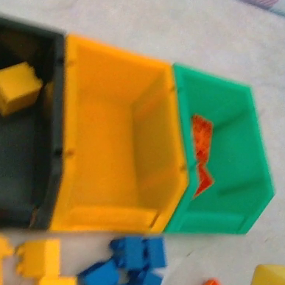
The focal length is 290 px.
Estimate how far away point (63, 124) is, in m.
0.242
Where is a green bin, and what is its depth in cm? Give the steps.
Pixel: (233, 163)
Edge pixels: (217, 233), (226, 79)
Size in pixels = sqrt((226 - 217)**2 + (233 - 79)**2) = 154 px
Real size ~ 18.3 cm
Depth = focal length * real size / size in pixels = 290 * 18.3 / 154 = 34.5 cm
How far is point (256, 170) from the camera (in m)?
0.336
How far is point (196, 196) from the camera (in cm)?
37.2
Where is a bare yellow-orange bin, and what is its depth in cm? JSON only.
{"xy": [107, 149], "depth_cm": 34.1}
